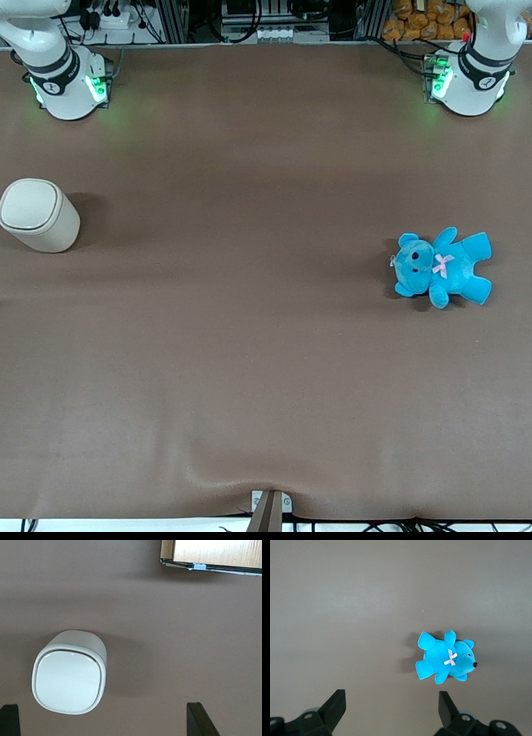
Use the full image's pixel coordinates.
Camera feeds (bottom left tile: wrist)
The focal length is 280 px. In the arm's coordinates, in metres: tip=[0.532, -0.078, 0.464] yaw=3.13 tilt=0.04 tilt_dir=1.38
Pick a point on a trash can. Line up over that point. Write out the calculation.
Trash can: at (70, 672)
Spot straight below the gripper: (121, 591)
Error right in the image ≈ -0.094 m
Error up in the image ≈ -0.127 m
Image right, in the arm's axes = (cos(yaw), sin(yaw)) = (cos(3.13), sin(3.13)) = (-1.000, 0.012)
Image up, in the arm's axes = (-sin(yaw), cos(yaw)) = (-0.012, -1.000)
Move = error right × image right + error up × image up = -0.094 × (-1.000, 0.012) + (-0.127) × (-0.012, -1.000) = (0.096, 0.126) m
Target = tip + move = (0.532, -0.078) + (0.096, 0.126) = (0.628, 0.048) m
Length of the move = √(0.096² + 0.126²) = 0.158 m
Lined up already (within 0.02 m)? 0.158 ≥ 0.02, so no
